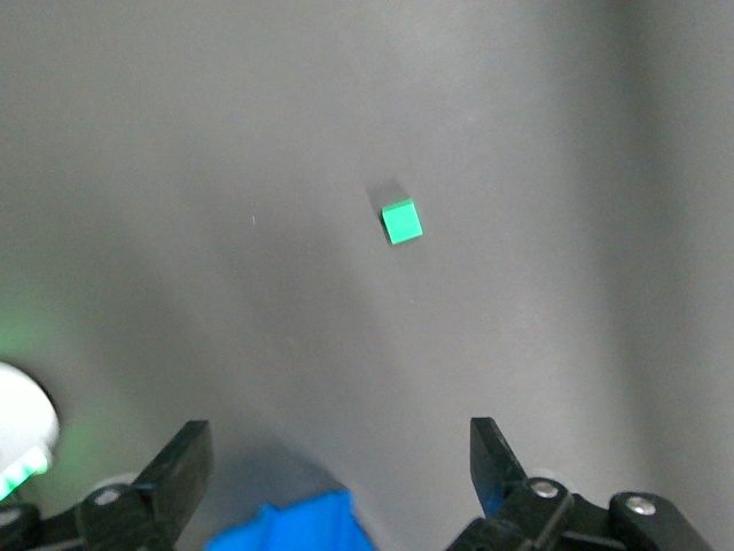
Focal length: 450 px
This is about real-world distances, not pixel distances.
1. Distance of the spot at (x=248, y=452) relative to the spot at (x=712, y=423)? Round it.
64 cm
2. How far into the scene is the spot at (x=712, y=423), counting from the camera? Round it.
59 cm
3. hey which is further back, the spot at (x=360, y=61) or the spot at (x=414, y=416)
the spot at (x=414, y=416)
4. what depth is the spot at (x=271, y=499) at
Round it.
65 cm
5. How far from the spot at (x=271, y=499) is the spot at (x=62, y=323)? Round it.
38 cm
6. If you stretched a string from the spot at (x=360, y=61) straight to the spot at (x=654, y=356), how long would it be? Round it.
51 cm
